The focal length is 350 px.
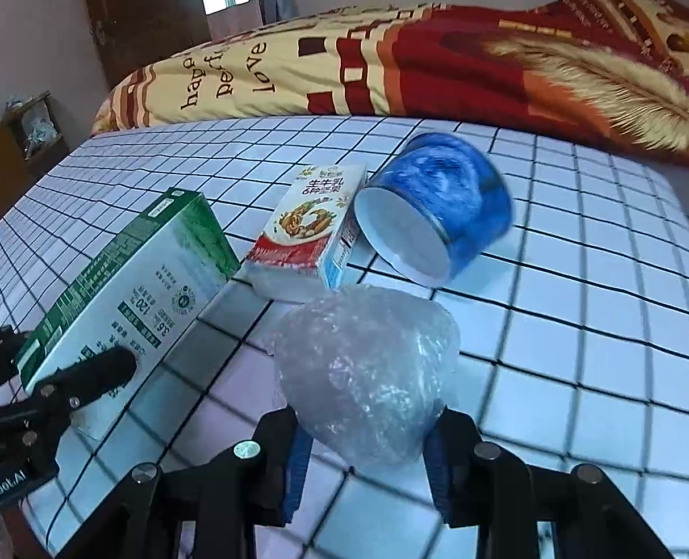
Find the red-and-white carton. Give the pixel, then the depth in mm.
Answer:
(309, 232), 204 mm

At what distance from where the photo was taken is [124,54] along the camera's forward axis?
5.037 feet

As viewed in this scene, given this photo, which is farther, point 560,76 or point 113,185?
point 113,185

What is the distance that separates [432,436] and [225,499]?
0.06 metres

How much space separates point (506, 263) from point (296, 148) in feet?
0.88

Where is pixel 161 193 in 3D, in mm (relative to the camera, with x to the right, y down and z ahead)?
(-219, -104, 365)

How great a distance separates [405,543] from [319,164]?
0.32 meters

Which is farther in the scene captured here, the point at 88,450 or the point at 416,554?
the point at 88,450

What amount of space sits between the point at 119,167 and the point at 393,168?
0.52 metres

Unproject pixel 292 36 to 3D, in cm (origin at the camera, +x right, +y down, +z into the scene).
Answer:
(-8.7, -38.2, 44.6)

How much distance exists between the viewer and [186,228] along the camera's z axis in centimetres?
15.6

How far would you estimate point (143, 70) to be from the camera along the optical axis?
0.64 m

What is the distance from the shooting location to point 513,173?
0.28 m

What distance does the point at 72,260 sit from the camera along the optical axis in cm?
30.6

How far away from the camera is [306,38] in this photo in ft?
1.41

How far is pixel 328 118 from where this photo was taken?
1.394 ft

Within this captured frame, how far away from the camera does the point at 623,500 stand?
0.149 feet
